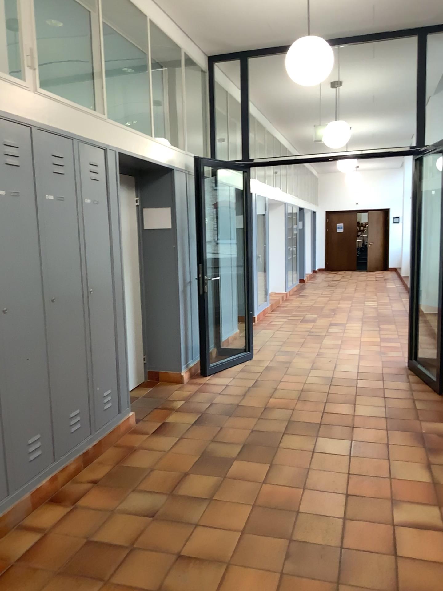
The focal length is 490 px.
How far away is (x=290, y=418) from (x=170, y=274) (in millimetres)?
1879

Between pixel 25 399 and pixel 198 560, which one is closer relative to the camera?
pixel 198 560

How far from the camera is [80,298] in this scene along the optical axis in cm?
324

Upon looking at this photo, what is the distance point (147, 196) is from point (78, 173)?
1.61m

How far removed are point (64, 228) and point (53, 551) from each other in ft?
5.88

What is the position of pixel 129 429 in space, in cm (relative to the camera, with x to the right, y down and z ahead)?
(-71, 109, 380)

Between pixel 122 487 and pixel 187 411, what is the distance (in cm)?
128

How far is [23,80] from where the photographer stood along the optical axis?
267 cm

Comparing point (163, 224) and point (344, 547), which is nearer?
point (344, 547)

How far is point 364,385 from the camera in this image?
4.72 m

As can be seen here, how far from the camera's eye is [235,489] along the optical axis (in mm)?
2898

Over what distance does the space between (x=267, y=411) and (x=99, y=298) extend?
1717 millimetres

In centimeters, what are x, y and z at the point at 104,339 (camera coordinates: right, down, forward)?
(-85, 37, 357)

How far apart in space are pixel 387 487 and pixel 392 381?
207cm

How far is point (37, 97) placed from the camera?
2.76 m

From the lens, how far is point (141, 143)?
398 centimetres

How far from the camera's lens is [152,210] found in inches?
191

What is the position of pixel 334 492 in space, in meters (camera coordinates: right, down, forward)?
(0.66, 1.18, 2.86)

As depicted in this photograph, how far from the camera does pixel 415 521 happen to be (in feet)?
8.37

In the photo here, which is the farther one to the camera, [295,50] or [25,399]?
[295,50]

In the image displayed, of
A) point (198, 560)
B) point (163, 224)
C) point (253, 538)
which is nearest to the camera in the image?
point (198, 560)

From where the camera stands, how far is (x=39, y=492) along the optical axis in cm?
283

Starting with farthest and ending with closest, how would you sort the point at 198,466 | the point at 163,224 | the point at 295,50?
the point at 163,224 > the point at 295,50 > the point at 198,466
